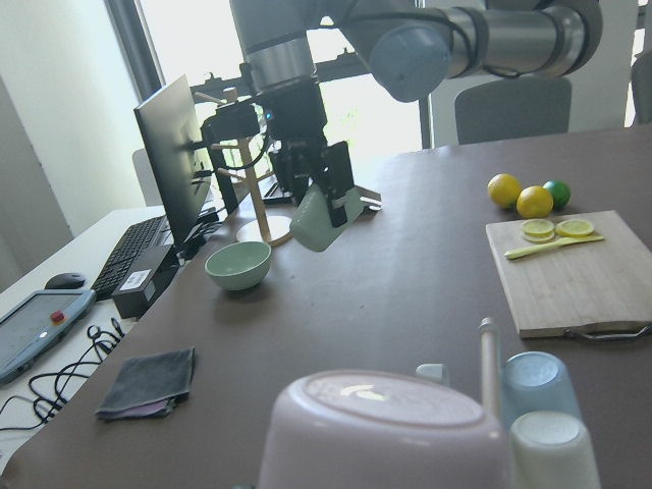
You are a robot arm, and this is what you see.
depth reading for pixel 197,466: 61.0 centimetres
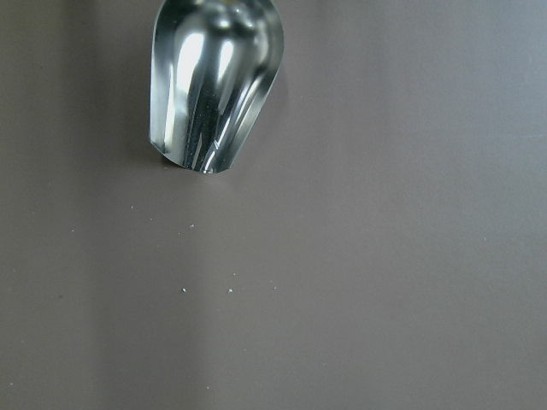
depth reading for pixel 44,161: 33.1 centimetres
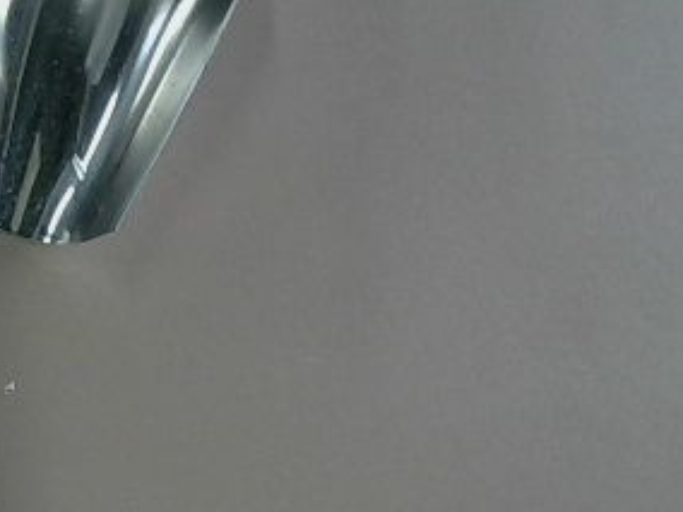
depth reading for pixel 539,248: 35.1 centimetres
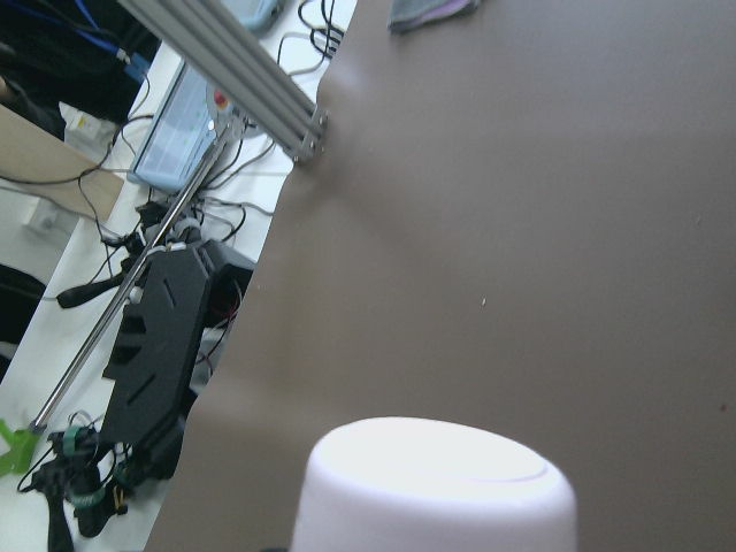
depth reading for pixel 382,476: 15.1 centimetres
